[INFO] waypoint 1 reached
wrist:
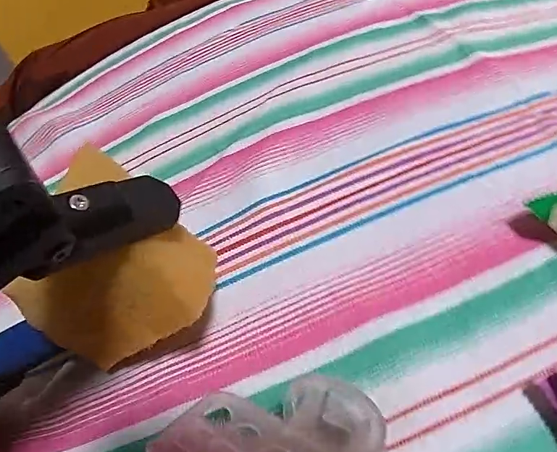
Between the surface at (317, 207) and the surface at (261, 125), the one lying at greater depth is the surface at (261, 125).
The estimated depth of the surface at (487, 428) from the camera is 11 cm.
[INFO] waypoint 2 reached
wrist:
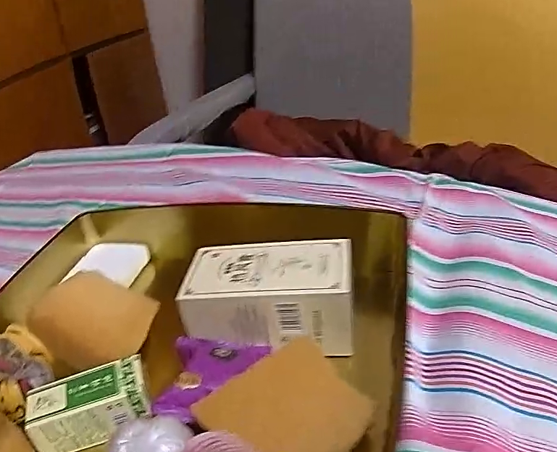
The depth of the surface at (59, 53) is 106 cm.
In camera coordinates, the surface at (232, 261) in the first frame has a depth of 17 cm.
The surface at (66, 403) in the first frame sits 15 cm from the camera.
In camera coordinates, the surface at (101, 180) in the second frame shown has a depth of 57 cm.
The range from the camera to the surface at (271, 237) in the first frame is 17 cm.
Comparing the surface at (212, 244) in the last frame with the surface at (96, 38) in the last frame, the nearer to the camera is the surface at (212, 244) in the last frame.
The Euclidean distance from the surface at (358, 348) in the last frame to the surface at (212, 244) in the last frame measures 15 cm.
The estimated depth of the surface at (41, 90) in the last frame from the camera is 103 cm.
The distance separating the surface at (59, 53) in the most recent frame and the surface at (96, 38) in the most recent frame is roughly 16 cm.
